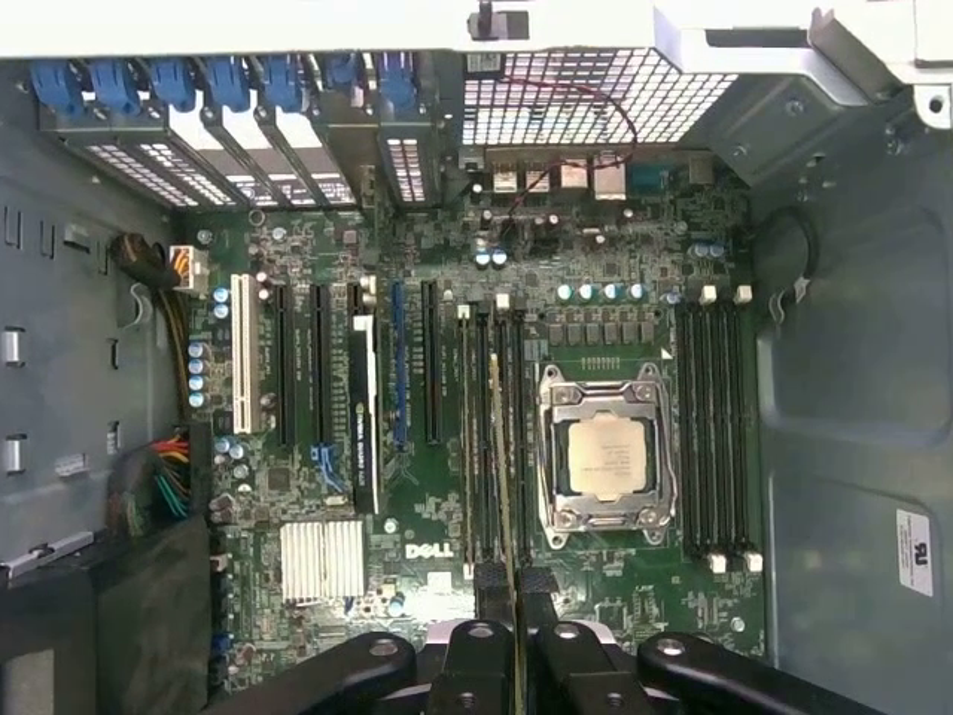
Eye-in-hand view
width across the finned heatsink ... 4 cm
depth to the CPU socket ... 33 cm
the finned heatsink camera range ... 32 cm
